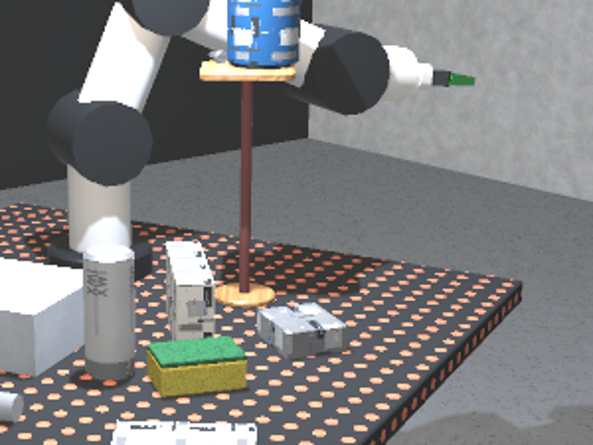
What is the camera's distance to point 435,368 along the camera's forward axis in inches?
51.74

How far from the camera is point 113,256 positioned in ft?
3.967

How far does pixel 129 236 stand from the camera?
1582 millimetres

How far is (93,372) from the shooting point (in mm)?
1239

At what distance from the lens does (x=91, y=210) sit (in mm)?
1536

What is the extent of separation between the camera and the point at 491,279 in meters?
1.611

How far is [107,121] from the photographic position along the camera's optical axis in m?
1.492

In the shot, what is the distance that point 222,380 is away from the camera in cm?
122.4

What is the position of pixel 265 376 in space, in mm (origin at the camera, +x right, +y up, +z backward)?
(-32, -160, -1270)

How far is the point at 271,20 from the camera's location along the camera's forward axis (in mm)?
1396

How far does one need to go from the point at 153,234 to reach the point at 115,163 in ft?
0.909

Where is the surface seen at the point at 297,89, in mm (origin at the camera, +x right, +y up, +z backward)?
(0, 175, -1627)

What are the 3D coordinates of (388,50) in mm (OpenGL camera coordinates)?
(120, 230, -1662)
